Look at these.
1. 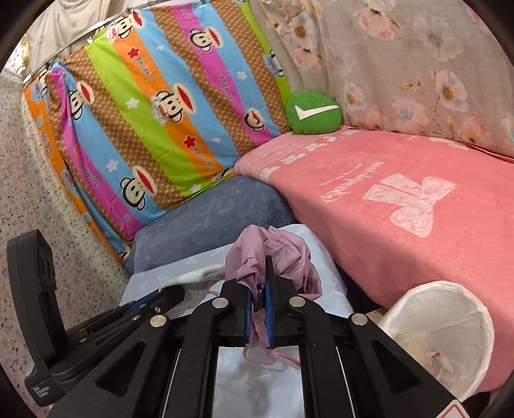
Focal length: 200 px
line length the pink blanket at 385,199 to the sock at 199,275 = 19 inches.
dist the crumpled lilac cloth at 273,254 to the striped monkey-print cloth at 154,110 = 39 inches.
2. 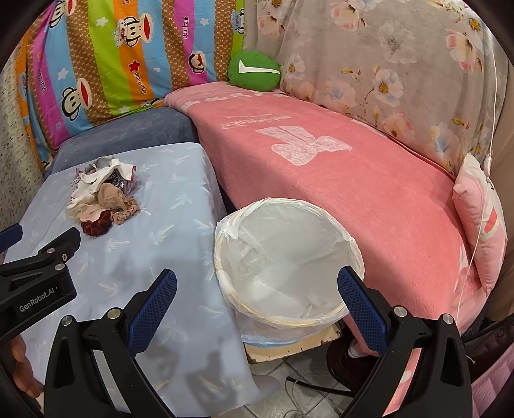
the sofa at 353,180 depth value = 17 inches.
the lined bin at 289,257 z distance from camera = 19 inches.
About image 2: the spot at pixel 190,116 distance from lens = 30 inches.
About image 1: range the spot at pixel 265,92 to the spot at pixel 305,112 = 11 inches.
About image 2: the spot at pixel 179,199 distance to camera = 16 inches.
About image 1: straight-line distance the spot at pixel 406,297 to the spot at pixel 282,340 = 13 inches.
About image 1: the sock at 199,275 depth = 7 inches.
